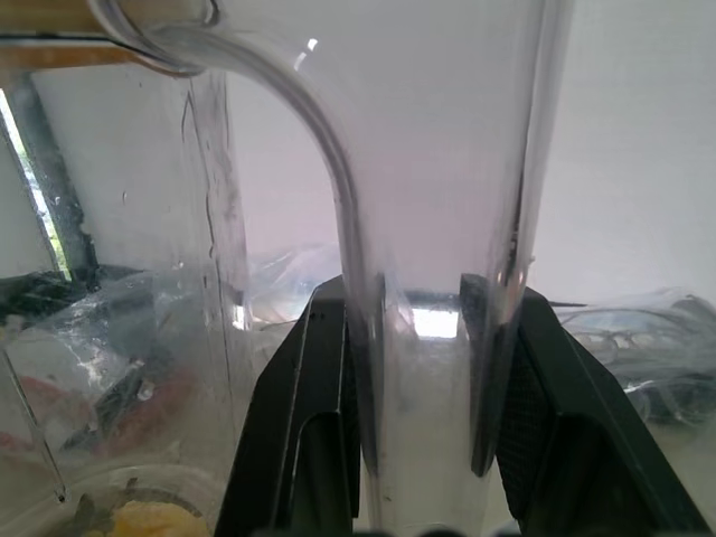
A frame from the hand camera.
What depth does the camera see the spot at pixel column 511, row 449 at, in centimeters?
Roughly 7.0 centimeters.
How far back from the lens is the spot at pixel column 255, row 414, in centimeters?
I'd say 6.0 centimeters.
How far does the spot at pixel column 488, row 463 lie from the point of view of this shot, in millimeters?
Approximately 75 millimeters.
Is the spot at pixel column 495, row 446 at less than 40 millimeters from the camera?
no
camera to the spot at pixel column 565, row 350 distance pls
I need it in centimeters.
6.7 centimeters or so.
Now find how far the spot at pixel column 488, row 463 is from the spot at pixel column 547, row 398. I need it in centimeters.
Roughly 2.2 centimeters.
